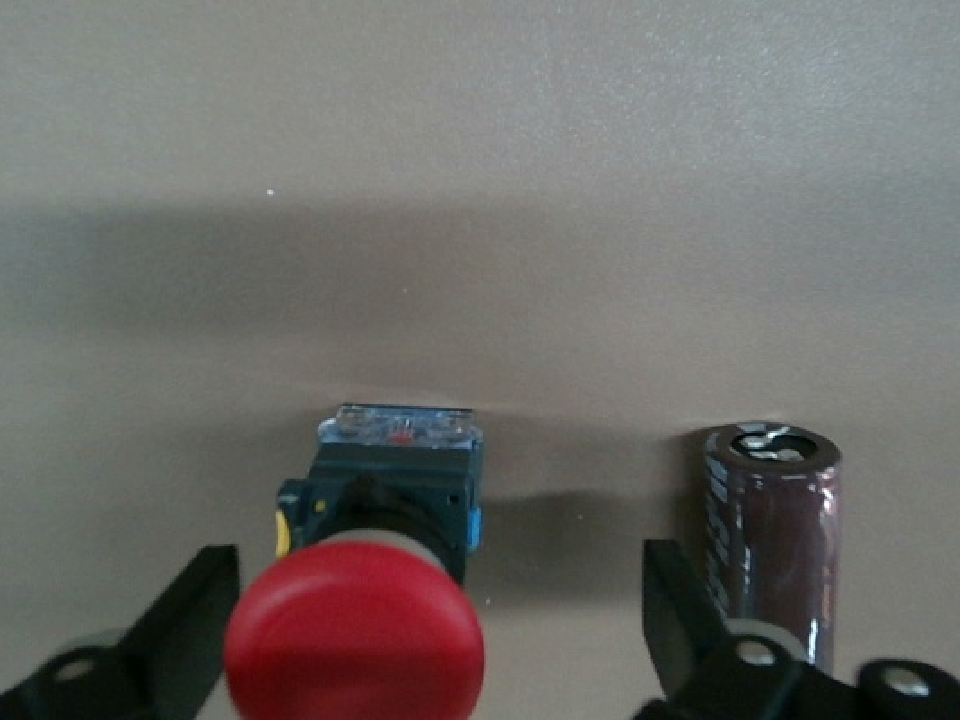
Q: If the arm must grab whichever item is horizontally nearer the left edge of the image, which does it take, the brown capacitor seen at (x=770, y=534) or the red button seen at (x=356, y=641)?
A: the red button
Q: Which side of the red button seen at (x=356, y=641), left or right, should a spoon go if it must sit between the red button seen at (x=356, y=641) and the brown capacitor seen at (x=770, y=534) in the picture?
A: right
